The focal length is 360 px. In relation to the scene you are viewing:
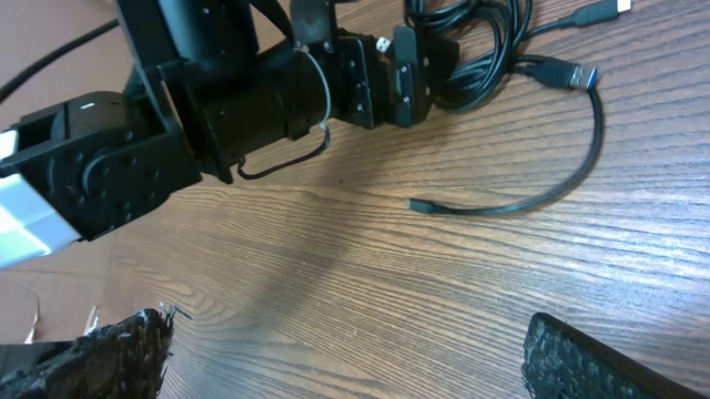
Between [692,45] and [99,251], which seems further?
[99,251]

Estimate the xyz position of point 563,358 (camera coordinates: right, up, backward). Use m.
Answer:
(0.046, -0.035, -0.078)

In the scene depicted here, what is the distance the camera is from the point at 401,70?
0.249m

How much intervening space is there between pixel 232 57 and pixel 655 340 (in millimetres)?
278

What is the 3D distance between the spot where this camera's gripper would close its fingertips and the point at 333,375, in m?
0.269

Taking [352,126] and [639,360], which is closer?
[639,360]

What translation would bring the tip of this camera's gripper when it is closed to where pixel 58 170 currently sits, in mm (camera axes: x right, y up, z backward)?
(-145, 48, -82)

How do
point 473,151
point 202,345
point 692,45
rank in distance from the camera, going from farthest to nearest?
point 202,345 → point 473,151 → point 692,45

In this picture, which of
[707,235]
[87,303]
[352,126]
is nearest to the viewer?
[707,235]

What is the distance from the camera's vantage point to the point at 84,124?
0.188 m

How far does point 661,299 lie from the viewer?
19.1 centimetres

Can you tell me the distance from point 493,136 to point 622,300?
0.136 metres

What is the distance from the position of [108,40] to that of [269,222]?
756mm

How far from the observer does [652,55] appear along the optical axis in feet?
0.709

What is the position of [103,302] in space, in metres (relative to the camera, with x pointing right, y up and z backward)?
(-0.579, -0.244, -0.831)

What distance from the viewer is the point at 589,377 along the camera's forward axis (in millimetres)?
70

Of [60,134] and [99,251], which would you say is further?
[99,251]

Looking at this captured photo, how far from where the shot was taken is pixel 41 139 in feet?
0.639

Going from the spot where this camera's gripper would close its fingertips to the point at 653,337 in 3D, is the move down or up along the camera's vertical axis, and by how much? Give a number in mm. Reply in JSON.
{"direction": "down", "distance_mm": 40}

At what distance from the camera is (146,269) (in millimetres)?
692

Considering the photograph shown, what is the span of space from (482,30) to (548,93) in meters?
0.087

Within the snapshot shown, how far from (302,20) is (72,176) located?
0.582 ft

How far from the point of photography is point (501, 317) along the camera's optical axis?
0.243 m

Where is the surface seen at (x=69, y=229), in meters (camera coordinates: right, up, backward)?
(-0.153, -0.018, -0.192)

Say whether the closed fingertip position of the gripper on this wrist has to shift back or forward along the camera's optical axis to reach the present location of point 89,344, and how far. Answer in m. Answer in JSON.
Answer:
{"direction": "back", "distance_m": 0.025}

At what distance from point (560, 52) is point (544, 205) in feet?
0.364

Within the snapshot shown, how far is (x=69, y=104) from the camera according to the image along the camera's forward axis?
21.0 centimetres
